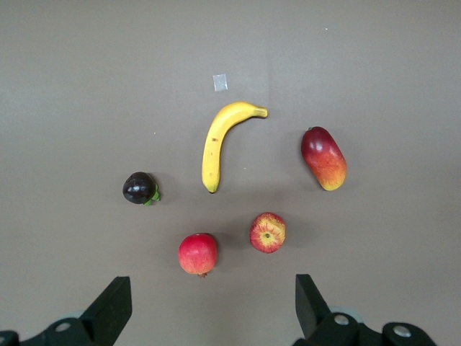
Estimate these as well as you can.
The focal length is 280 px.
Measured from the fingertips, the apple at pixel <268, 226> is 351 millimetres away.
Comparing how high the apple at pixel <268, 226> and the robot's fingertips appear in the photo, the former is higher.
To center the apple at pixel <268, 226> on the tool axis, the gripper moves 74 millimetres to the right and 59 millimetres down.
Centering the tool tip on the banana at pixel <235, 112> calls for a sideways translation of 15 millimetres to the right.
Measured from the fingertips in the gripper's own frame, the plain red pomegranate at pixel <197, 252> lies 56 millimetres to the left, 113 millimetres down and 352 millimetres forward.
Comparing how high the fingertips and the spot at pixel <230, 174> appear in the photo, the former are lower.
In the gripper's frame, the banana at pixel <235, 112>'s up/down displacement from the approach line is 147 millimetres up.
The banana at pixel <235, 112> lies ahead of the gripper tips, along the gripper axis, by 356 millimetres.
